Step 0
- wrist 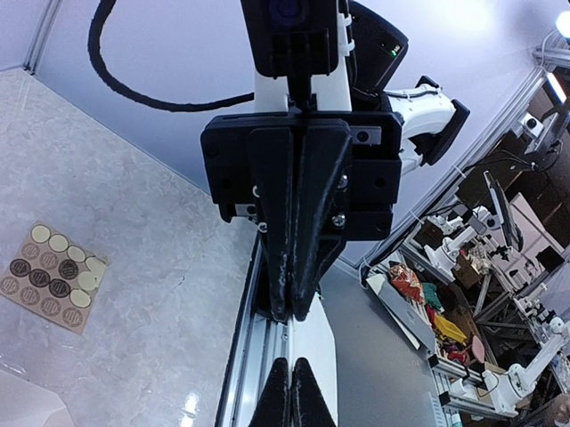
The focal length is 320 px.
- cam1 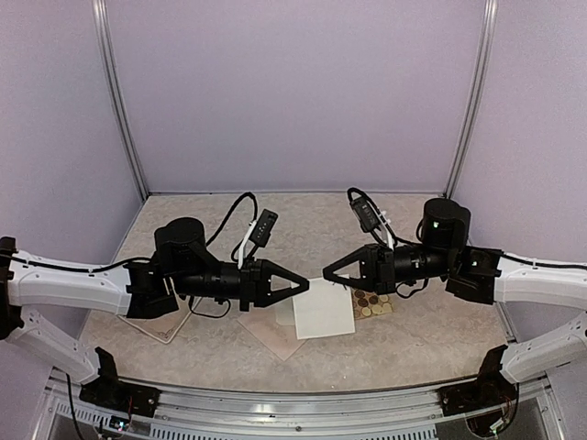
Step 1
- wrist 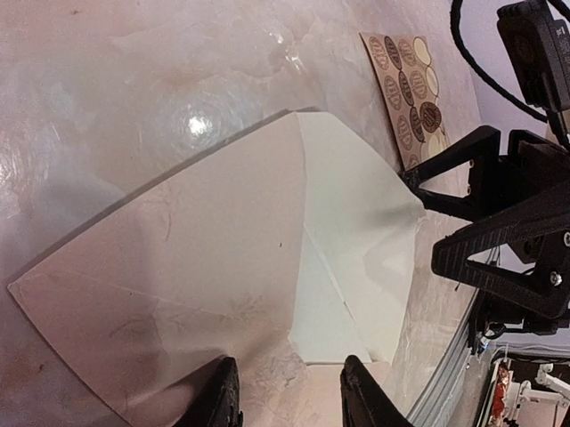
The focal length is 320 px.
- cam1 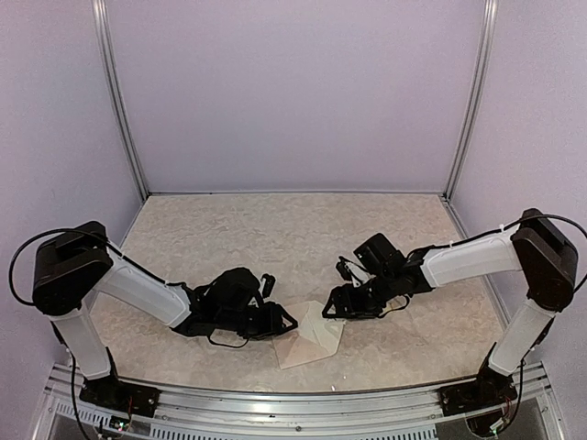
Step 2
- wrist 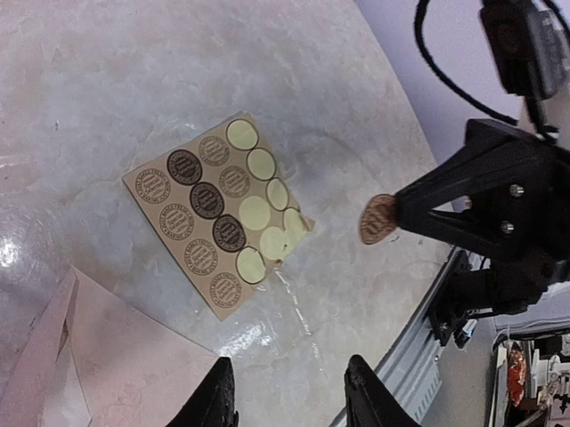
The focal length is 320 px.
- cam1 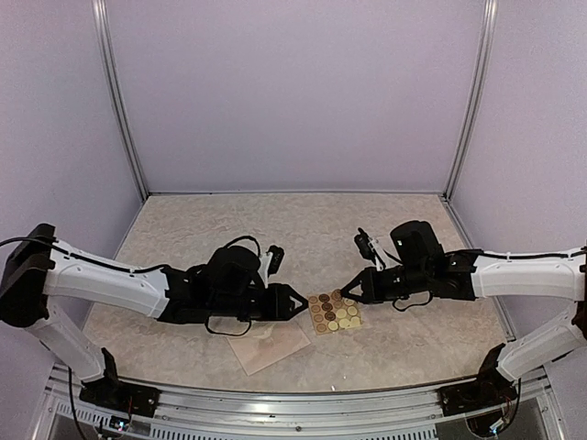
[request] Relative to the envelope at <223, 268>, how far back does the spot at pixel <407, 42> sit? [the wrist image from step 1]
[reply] 12.5 cm
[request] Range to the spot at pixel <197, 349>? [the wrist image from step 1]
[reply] 8.9 cm
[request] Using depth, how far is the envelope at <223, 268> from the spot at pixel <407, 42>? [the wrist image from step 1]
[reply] 23.7 cm
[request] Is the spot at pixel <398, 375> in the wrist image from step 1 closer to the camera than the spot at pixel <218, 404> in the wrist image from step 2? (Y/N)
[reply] N
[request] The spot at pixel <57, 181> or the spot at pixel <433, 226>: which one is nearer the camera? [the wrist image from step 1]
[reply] The spot at pixel <57, 181>
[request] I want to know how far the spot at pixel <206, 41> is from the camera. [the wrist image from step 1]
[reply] 9.5 cm
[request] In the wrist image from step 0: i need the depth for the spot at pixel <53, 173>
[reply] 39.7 cm
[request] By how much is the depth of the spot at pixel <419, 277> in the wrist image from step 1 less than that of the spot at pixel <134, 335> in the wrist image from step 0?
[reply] 10.4 cm
